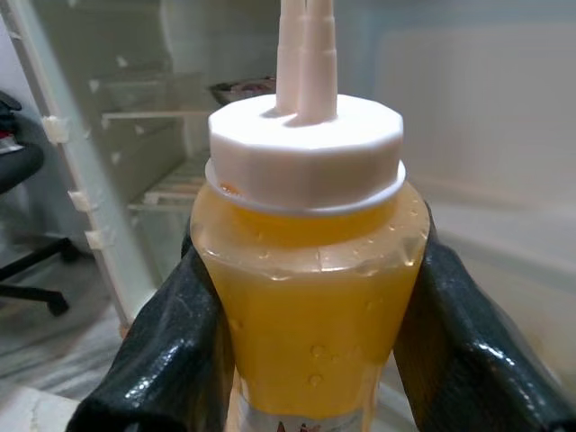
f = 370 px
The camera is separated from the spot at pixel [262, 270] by 58 millimeters.
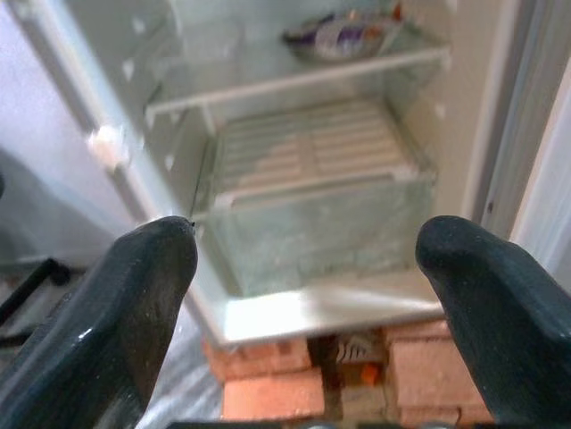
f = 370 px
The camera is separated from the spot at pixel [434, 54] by 428 millimeters.
